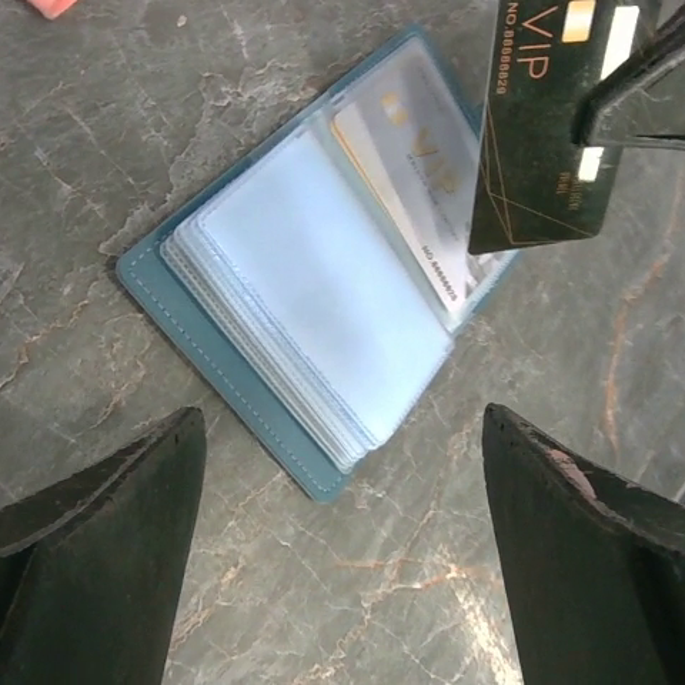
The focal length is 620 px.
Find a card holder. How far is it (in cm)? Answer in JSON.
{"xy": [296, 278], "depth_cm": 19.1}
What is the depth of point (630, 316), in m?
0.331
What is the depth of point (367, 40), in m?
0.232
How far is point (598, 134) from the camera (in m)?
0.195
